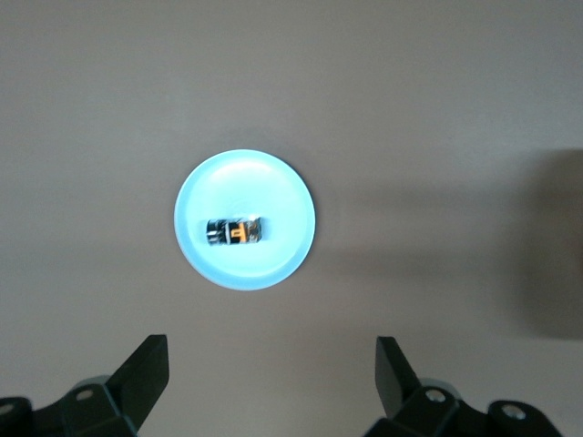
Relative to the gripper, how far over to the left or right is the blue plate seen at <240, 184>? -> Left 6.2 cm.
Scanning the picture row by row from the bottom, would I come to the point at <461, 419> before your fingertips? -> Yep.
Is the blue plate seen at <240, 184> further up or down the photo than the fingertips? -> Up.
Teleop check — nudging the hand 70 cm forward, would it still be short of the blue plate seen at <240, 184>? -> Nope.
